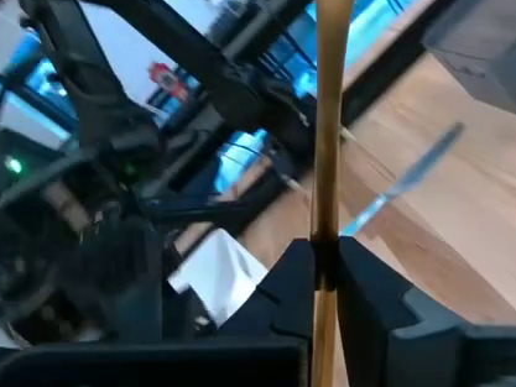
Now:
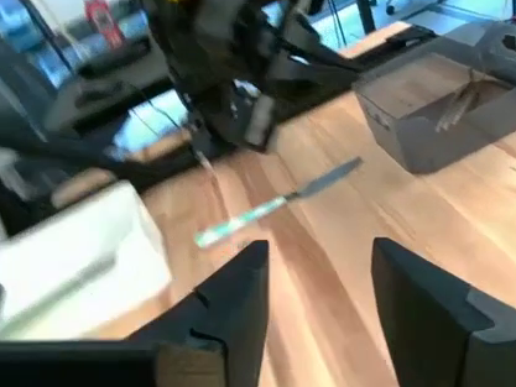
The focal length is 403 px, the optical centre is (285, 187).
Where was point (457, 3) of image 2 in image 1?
out of view
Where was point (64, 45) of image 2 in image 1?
[151, 117]
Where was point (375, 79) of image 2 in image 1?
[450, 27]
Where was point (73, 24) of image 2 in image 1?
[150, 95]
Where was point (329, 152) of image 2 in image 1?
[421, 129]
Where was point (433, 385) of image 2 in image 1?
on the gripper
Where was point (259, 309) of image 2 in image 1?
on the gripper
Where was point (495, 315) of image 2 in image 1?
on the gripper
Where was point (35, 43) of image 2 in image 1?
hidden
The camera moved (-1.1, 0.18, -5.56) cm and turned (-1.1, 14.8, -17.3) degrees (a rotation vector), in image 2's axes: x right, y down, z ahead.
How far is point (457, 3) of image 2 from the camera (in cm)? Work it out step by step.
Match in image 1: out of view, so can't triangulate
Depth by eye ≈ 289.3 cm
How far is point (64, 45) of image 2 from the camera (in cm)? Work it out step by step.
Match in image 1: (151, 117)
Lens distortion: small
Without the rotation = (151, 117) rotated by (1.1, -14.8, 17.3) degrees = (56, 41)
Parallax in x = 56 − 64 = -8 px, too small to triangulate
Depth by eye ≈ 274.9 cm
